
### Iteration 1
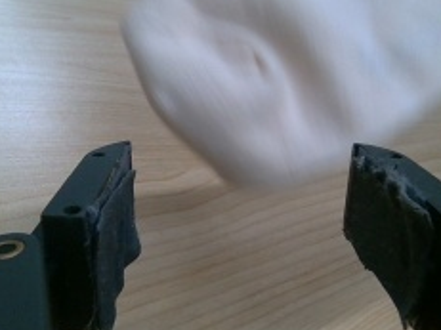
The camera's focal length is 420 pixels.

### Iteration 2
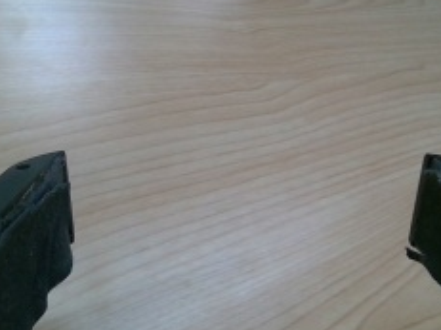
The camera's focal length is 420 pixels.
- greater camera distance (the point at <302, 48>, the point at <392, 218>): The point at <302, 48>
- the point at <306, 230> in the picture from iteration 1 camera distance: 19.7 cm
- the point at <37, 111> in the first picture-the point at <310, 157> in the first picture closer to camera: The point at <310, 157> in the first picture
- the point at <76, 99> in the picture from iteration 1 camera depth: 20.4 cm
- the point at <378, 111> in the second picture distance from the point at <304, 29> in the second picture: 8.4 cm
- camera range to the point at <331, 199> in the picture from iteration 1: 22.5 cm
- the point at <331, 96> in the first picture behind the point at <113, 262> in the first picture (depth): 3.4 cm
